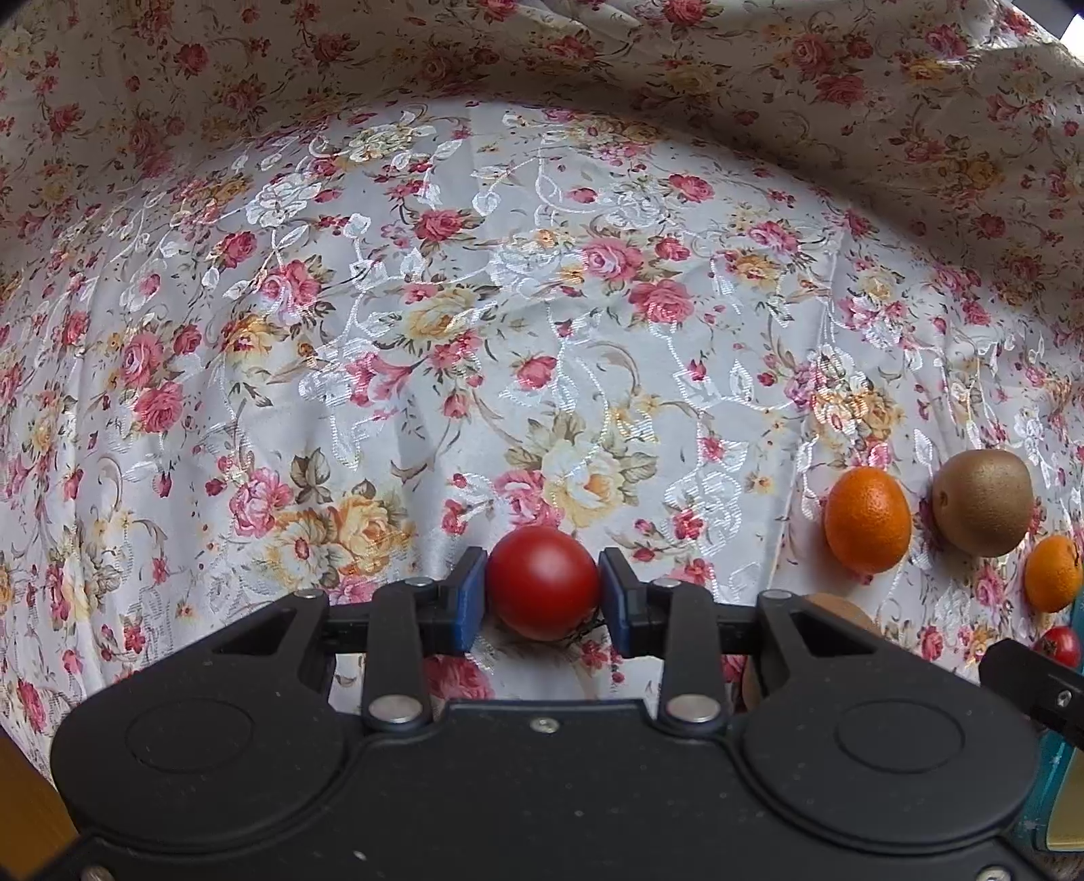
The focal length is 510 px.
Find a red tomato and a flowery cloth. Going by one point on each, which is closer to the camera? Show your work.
Red tomato: at (540, 573), depth ≈ 13.0 cm
Flowery cloth: at (359, 289), depth ≈ 20.2 cm
Depths: 13.0 < 20.2
Closer to the camera: red tomato
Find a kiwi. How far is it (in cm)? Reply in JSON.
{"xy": [980, 497], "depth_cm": 15.4}
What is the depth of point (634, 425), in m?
0.189
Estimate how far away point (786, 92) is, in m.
0.228
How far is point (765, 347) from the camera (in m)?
0.208
